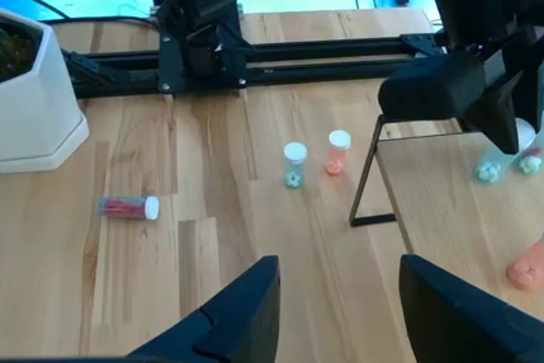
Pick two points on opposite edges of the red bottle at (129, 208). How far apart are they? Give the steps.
True span ≈ 6.8 cm
Endpoints: (99, 208), (159, 208)
Apparent span = 159 - 99 = 60 px
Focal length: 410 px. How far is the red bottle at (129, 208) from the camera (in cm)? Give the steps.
Depth = focal length × true span / apparent span = 410 × 6.8 / 60 = 46.5 cm
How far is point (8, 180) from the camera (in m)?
0.49
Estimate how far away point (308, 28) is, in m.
0.70
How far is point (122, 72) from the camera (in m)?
0.58
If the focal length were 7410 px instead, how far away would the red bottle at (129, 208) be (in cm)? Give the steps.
Depth = focal length × true span / apparent span = 7410 × 6.8 / 60 = 839.8 cm
